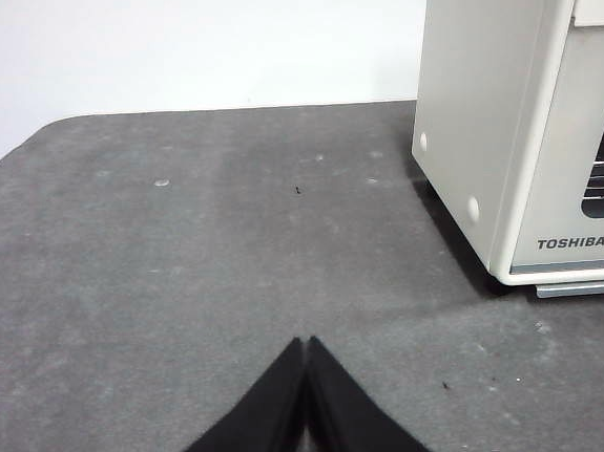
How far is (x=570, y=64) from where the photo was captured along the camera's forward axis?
0.229 m

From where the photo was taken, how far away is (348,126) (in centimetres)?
63.0

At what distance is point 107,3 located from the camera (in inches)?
24.58

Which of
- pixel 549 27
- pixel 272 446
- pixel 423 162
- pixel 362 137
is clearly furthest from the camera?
pixel 362 137

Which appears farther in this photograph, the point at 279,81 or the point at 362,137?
the point at 279,81

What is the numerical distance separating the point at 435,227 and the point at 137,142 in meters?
0.397

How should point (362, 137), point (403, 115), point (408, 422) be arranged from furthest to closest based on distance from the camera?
point (403, 115) → point (362, 137) → point (408, 422)

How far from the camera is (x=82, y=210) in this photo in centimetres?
45.5

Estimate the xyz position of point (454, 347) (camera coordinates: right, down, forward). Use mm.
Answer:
(92, 73, 286)

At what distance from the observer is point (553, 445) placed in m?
0.228

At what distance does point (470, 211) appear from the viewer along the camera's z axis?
324 millimetres

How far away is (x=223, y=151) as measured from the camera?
57.4cm

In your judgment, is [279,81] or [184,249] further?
[279,81]

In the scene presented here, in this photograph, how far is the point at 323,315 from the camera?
315 mm

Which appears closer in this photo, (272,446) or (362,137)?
(272,446)

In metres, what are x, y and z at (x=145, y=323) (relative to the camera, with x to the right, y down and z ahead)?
(-0.103, 0.065, 0.315)

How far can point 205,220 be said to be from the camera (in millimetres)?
431

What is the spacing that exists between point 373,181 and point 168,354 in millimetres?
279

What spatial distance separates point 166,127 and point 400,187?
34.9 centimetres

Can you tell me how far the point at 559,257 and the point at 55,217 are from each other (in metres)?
0.415

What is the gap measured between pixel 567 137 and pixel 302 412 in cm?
21.6

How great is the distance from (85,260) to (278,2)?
43.5 centimetres

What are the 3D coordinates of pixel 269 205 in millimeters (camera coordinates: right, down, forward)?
(-31, -20, 453)
